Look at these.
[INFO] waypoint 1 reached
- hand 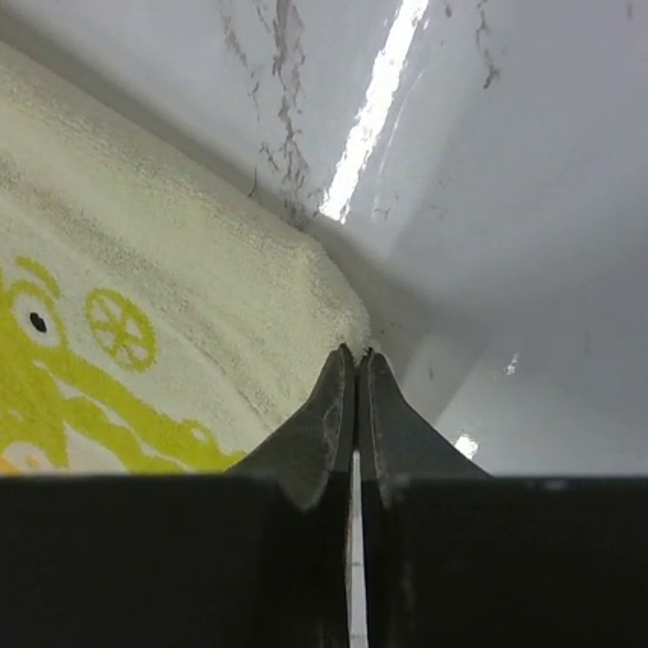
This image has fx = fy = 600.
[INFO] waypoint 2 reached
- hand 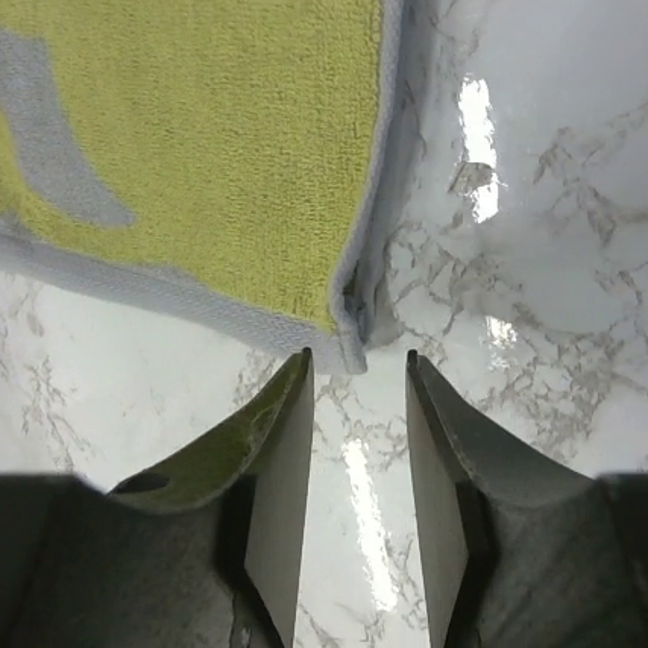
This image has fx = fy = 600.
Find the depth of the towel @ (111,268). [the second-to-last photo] Estimated at 19.5 centimeters.
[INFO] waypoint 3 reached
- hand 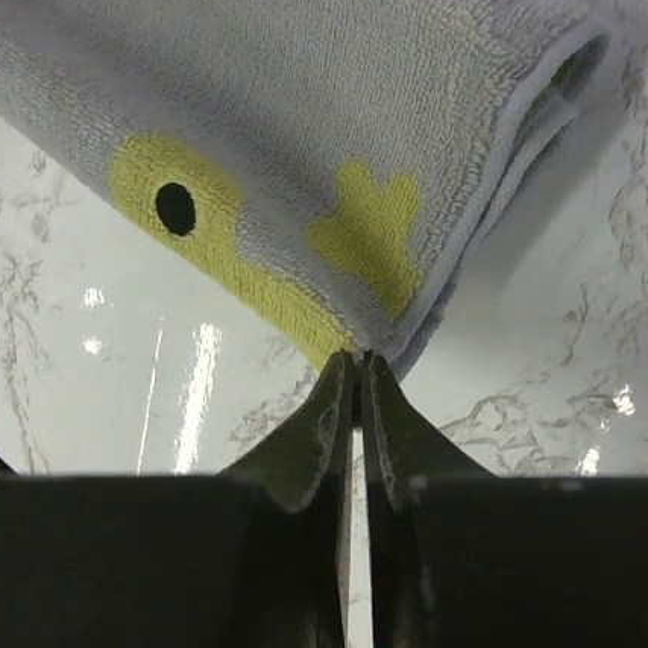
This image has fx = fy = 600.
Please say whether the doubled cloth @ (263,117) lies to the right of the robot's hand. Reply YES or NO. NO
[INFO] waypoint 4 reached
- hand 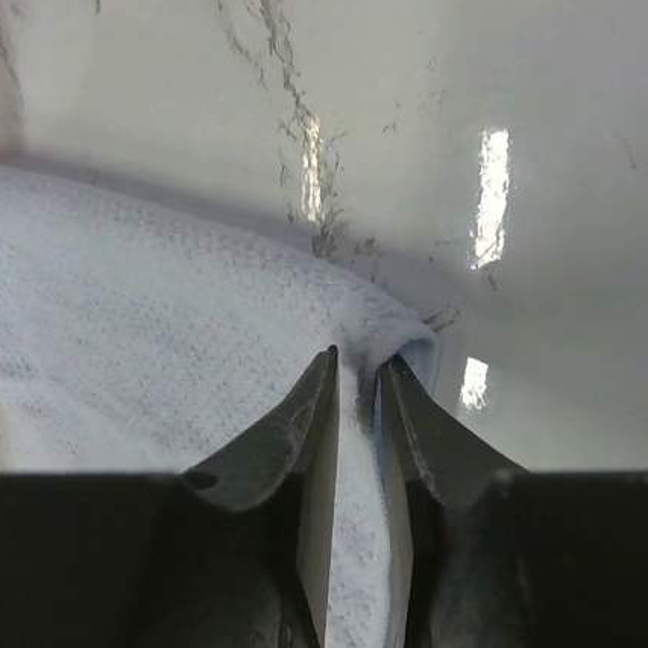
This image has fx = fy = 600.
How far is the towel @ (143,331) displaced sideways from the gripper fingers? It's 8.2 centimeters to the left.
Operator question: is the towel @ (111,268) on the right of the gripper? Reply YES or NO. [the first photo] NO
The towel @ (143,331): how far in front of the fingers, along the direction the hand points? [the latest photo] Around 5.1 centimeters to go.
